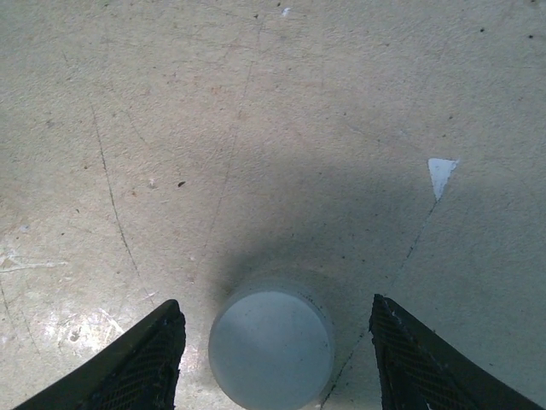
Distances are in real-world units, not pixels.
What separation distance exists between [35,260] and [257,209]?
3.22 inches

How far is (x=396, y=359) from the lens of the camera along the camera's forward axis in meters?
0.078

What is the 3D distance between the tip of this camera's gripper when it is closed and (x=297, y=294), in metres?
0.009

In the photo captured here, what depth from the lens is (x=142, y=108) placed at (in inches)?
4.61

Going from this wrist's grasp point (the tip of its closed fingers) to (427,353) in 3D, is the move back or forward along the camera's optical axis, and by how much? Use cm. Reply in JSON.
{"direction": "back", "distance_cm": 3.3}

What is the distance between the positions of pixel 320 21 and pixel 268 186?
59 millimetres

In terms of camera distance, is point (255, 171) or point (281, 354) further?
point (255, 171)

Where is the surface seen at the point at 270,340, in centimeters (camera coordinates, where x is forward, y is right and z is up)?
(9.3, -0.1, -3.8)

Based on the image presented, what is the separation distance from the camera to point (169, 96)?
117mm

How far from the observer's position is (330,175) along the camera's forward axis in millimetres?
112

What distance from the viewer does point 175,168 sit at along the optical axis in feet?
0.380

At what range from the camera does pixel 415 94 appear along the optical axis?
0.111 metres

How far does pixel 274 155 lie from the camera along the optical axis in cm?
11.4

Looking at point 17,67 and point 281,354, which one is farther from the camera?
point 17,67

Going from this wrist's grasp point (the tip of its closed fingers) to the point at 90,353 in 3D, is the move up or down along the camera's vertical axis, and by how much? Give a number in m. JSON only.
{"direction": "down", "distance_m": 0.020}

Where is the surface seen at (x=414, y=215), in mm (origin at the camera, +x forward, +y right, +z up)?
(110, 47, -4)

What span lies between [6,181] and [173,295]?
0.074m

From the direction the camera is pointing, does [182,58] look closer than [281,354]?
No

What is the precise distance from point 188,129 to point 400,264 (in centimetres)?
8.5

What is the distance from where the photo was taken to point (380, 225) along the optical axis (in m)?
0.111

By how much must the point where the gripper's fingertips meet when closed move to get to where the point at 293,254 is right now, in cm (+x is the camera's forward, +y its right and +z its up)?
(1.7, 0.5, 1.5)

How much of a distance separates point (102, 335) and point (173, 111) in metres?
0.082

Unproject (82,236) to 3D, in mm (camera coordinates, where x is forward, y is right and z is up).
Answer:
(117, -67, -12)

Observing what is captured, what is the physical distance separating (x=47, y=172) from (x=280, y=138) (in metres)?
0.084

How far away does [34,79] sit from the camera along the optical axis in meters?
0.120
